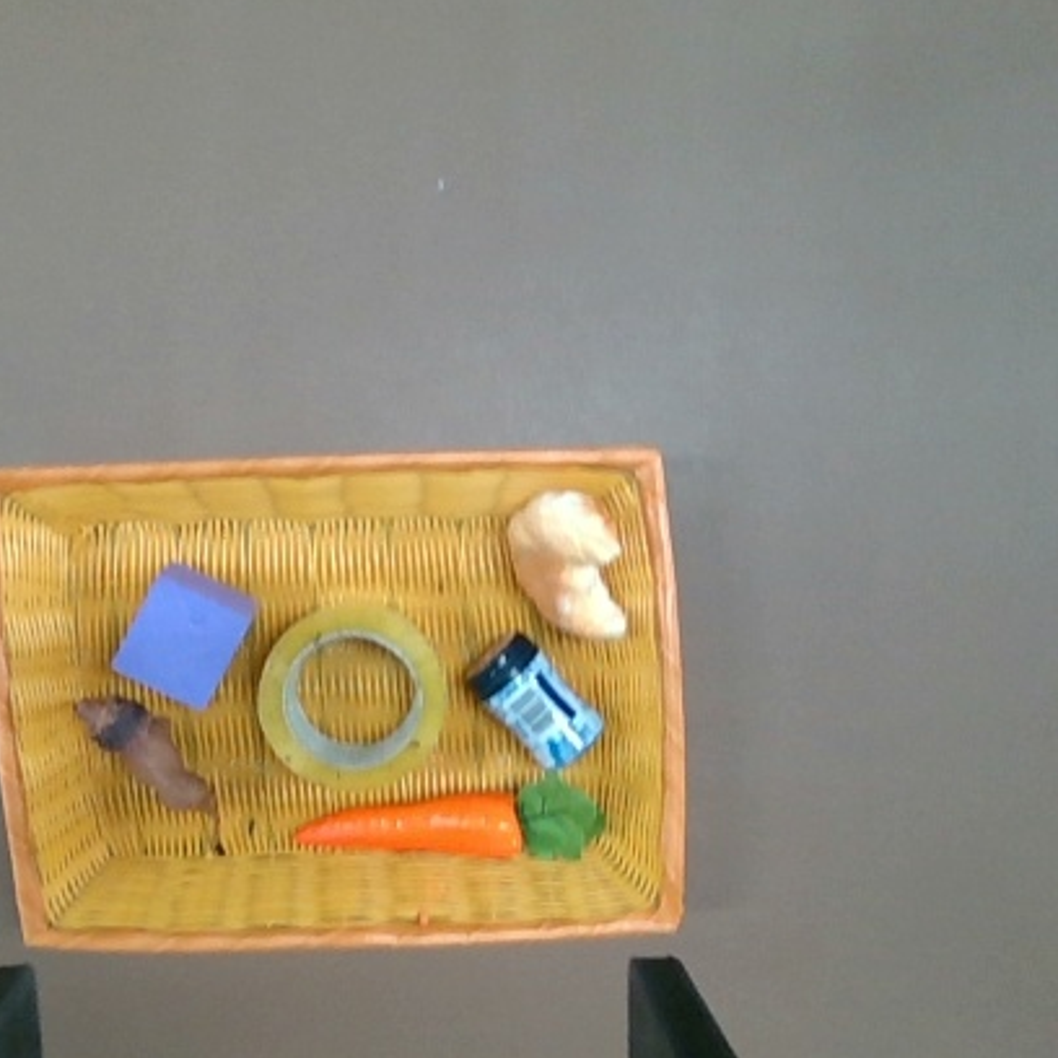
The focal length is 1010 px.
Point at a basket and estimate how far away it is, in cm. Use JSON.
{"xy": [117, 872], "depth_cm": 63.0}
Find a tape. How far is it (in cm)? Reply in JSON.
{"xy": [340, 763], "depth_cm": 62.5}
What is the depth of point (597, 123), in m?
0.606
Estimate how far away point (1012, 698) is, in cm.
63.4
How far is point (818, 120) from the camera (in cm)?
60.4
